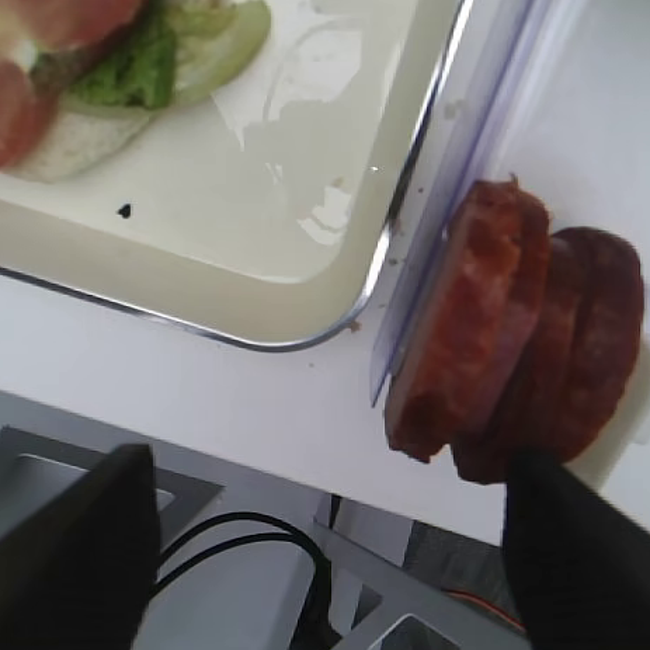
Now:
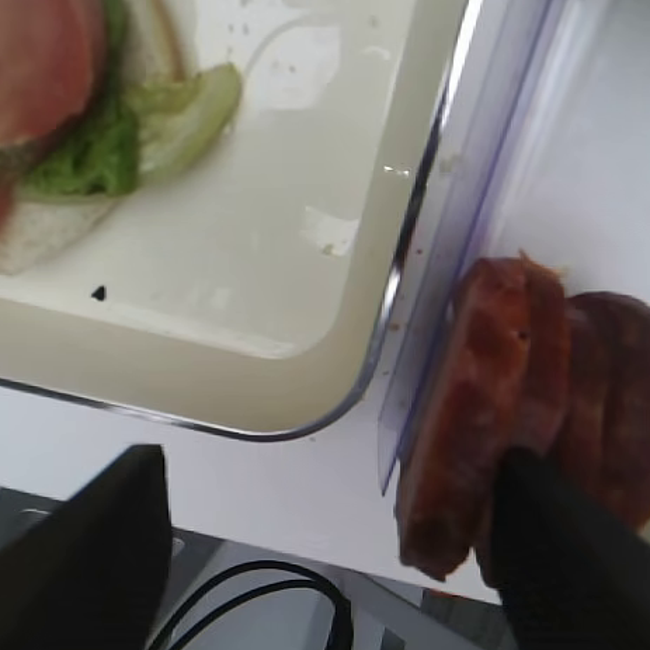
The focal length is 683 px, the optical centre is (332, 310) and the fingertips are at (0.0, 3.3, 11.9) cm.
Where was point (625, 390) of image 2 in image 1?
[595, 303]
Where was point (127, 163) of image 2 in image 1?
[164, 79]
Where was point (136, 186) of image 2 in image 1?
[171, 102]
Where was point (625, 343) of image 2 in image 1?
[599, 263]
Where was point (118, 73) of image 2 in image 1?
out of view
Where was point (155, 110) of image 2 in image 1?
[192, 33]
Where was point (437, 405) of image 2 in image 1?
[438, 298]
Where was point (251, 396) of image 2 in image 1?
[258, 313]
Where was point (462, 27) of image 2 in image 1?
out of view
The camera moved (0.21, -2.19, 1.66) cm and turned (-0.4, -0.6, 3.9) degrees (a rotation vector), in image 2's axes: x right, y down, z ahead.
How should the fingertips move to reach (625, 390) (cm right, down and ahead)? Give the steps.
In image 1: (595, 303)
Lens distortion: small
Corrected for the turn = (595, 303) rotated by (0.4, 0.6, -3.9) degrees = (602, 280)
Disparity in y = 280 − 390 = -110 px
Pixels from centre = 280 − 310 = -30 px
Depth = (focal length × move down − pixels from centre × move ahead) ÷ disparity = (683 × (-2.19) − (-30) × 1.66) ÷ (-110) = (-1495.77 − (-49.8)) ÷ (-110) = -1445.97 ÷ (-110) = 13.1 cm
Right of the camera = (x − centre x) × depth ÷ focal length = (625 − 332) × 13.1 ÷ 683 = 5.6 cm
Down from the camera = (y − centre y) × depth ÷ focal length = (390 − 310) × 13.1 ÷ 683 = 1.5 cm
Offset = (right, down, depth) − fingertips = (5.6, 1.5, 13.1) − (0.0, 3.3, 11.9) = (5.6, -1.8, 1.2) cm
Between the fingers? no
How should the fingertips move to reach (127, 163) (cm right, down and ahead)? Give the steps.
In image 1: (164, 79)
Lens distortion: small
Corrected for the turn = (164, 79) rotated by (0.4, 0.6, -3.9) degrees = (156, 86)
Disparity in y = 86 − 163 = -77 px
Pixels from centre = 86 − 310 = -224 px
Depth = (focal length × move down − pixels from centre × move ahead) ÷ disparity = (683 × (-2.19) − (-224) × 1.66) ÷ (-77) = (-1495.77 − (-371.84)) ÷ (-77) = -1123.93 ÷ (-77) = 14.6 cm
Right of the camera = (x − centre x) × depth ÷ focal length = (127 − 332) × 14.6 ÷ 683 = -4.4 cm
Down from the camera = (y − centre y) × depth ÷ focal length = (163 − 310) × 14.6 ÷ 683 = -3.1 cm
Offset = (right, down, depth) − fingertips = (-4.4, -3.1, 14.6) − (0.0, 3.3, 11.9) = (-4.4, -6.4, 2.7) cm
Between the fingers? no
